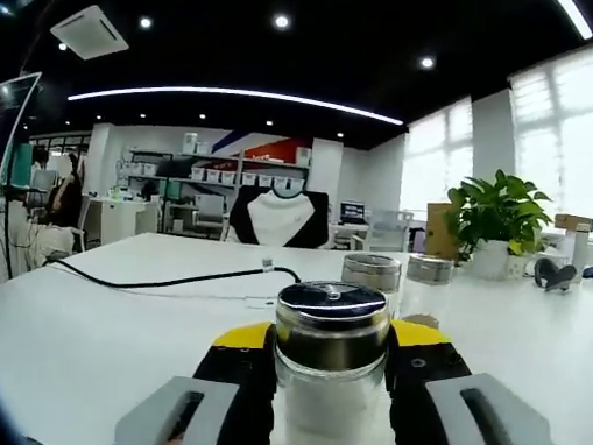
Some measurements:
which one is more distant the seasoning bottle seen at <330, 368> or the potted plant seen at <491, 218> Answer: The potted plant.
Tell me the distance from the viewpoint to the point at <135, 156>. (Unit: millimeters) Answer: 4415 mm.
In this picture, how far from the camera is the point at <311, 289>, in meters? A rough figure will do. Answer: 0.11 m.
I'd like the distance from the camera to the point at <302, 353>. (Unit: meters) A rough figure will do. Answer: 0.08 m.
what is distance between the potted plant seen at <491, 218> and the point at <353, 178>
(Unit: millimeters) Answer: 4867 mm.
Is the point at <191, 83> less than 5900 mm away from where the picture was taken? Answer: Yes.
